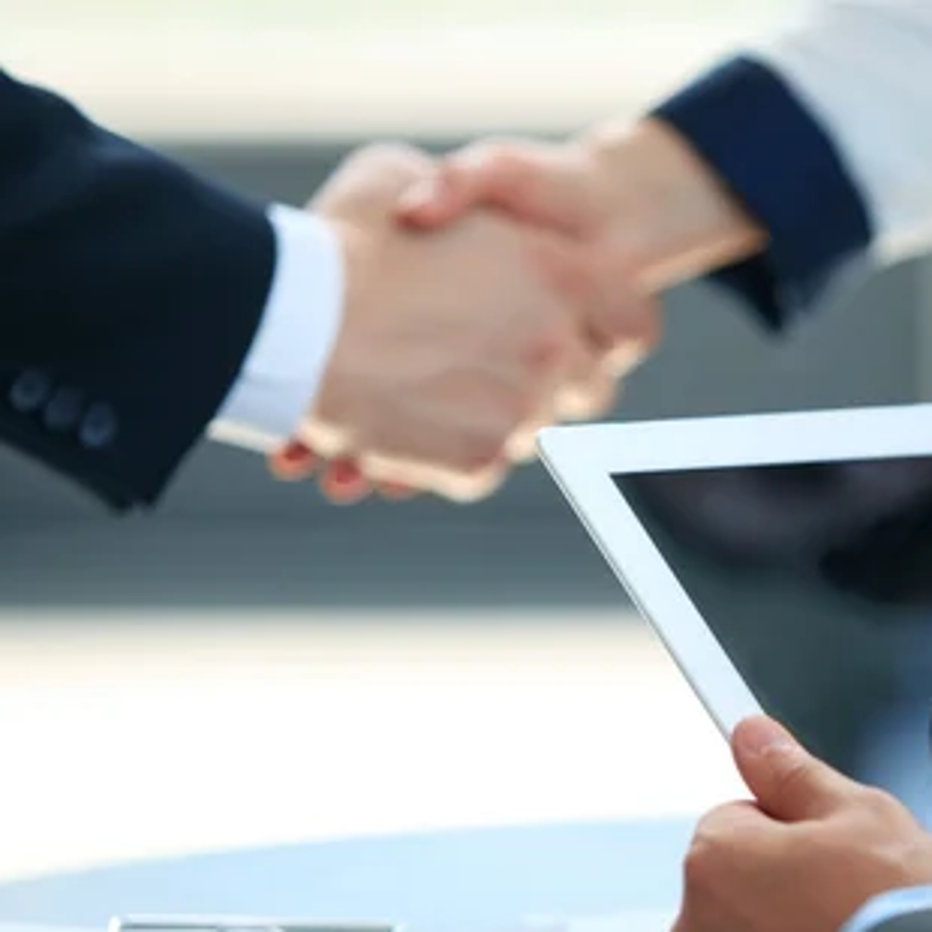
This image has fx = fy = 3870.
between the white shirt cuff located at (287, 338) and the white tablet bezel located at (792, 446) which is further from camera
The white shirt cuff
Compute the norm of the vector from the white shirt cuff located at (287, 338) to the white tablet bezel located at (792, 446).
54 centimeters
